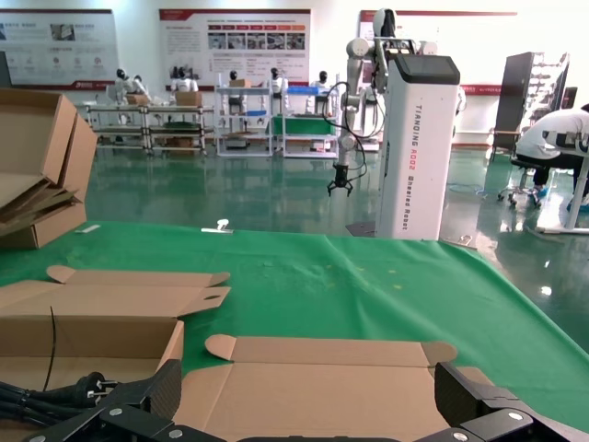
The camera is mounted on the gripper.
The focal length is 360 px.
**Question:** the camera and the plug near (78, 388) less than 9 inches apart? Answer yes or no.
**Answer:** No

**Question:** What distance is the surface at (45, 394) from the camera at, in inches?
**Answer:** 13.6 inches

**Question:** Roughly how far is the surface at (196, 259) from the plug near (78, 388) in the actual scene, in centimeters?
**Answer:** 36.1 centimeters

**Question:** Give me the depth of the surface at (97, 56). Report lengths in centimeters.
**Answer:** 574.3 centimeters

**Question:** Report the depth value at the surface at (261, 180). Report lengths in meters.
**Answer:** 4.396 meters

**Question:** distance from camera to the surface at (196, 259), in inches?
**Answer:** 27.4 inches

